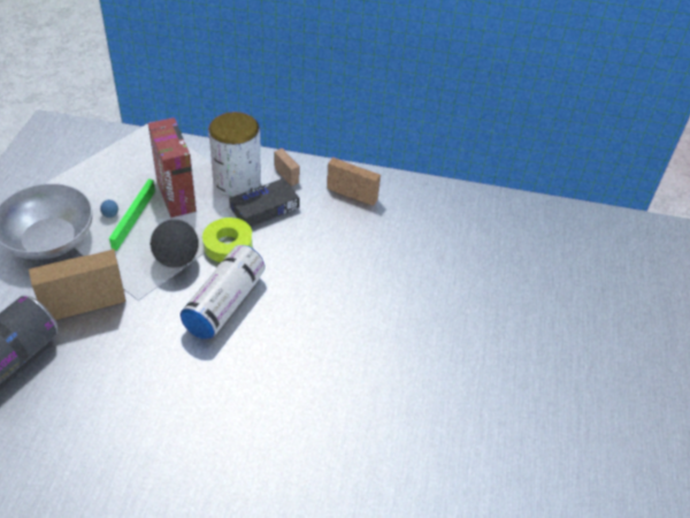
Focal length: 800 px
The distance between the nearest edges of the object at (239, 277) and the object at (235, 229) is 0.6 cm.
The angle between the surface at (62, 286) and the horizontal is 90°.
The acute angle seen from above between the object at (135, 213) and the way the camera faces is 12°.
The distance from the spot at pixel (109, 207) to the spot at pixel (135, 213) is 3.7 cm.
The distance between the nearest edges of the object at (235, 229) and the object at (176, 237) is 1.0 cm.
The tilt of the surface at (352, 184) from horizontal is 90°.
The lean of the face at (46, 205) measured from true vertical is 49°.
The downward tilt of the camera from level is 47°.
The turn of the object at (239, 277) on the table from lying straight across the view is 63°.
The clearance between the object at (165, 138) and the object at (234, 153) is 3.9 cm.
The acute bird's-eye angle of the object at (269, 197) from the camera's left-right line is 32°.
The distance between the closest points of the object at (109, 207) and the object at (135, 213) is 1.8 cm.
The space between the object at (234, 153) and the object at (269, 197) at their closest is 0.8 cm.
